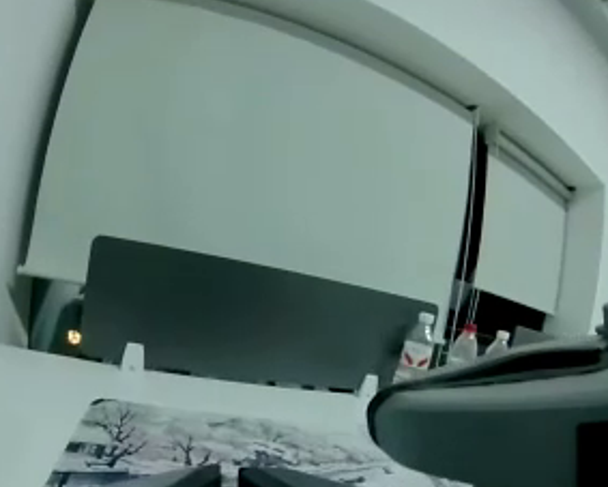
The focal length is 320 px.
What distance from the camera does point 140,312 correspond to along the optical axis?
54.5cm

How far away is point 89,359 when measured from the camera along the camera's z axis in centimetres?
52.0

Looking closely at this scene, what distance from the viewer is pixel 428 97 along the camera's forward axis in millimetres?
1066

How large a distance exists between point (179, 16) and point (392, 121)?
2.175 feet

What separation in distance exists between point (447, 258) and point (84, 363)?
3.576ft

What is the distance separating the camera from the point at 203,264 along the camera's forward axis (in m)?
0.590

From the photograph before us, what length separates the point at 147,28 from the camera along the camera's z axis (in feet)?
2.374

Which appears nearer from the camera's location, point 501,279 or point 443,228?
point 443,228

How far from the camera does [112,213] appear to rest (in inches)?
26.98

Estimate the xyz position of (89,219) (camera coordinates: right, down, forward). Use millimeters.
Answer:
(-496, -74, 662)

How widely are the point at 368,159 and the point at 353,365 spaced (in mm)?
577

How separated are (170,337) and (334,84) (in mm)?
806

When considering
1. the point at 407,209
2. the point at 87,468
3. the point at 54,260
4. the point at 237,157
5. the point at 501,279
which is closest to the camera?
the point at 87,468

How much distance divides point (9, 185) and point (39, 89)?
247mm

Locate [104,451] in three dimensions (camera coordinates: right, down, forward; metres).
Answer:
(-0.222, 0.233, 0.272)

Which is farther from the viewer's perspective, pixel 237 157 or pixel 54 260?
pixel 237 157

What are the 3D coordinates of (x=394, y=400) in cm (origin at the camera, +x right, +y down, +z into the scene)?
(3.1, 4.9, 9.7)

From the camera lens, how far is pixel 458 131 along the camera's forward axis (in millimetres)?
1116

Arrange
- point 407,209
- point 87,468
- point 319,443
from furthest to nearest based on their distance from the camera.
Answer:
1. point 407,209
2. point 319,443
3. point 87,468

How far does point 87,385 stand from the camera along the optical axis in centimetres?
41.8

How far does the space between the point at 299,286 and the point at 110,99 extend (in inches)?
24.97

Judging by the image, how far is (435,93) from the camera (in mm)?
1078

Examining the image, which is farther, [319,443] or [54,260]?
[54,260]
